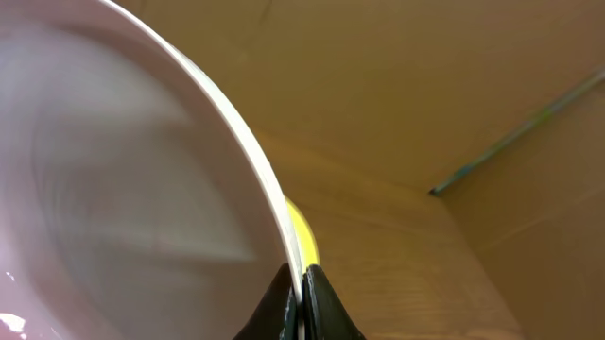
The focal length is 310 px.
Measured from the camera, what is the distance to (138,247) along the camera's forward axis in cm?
12.1

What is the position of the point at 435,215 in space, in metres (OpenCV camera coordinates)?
(0.363, 0.126, 0.818)

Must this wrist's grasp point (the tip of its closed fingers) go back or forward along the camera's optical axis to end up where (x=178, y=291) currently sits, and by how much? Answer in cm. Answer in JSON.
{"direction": "forward", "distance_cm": 2.1}

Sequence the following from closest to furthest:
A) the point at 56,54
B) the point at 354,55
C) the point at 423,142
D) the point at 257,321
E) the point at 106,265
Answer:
the point at 257,321
the point at 56,54
the point at 106,265
the point at 354,55
the point at 423,142

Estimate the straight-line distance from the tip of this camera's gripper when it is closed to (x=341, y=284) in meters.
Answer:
0.387

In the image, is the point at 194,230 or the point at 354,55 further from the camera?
the point at 354,55

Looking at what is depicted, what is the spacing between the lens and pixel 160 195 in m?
0.113

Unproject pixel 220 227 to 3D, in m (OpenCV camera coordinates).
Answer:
(-0.027, 0.020, 0.104)

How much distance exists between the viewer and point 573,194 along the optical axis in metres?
0.668

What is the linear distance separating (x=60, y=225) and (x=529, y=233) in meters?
0.879

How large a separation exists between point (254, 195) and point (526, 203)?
2.805ft

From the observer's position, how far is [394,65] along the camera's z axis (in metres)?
0.569

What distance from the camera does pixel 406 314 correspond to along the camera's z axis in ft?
1.594

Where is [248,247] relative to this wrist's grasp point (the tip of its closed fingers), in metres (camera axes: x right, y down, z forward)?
(-0.017, -0.009, 0.006)

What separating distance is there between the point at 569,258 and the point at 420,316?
0.406 m

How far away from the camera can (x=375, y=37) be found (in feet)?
1.713

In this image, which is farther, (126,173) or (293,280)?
(126,173)

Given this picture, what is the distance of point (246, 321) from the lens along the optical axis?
0.108 meters

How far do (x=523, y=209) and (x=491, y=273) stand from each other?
177 millimetres

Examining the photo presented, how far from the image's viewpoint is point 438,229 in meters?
0.770

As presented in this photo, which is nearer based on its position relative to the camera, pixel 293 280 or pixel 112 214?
pixel 293 280

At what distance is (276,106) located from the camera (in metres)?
0.581

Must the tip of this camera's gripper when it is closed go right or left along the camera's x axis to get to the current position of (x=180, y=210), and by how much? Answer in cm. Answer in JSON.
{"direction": "left", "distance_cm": 4.3}

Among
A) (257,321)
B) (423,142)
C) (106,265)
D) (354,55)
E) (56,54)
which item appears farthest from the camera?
(423,142)

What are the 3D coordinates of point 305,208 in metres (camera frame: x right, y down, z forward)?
(0.010, 0.067, 0.524)

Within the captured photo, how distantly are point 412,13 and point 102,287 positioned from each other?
1.819ft

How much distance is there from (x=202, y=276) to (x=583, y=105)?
0.911 metres
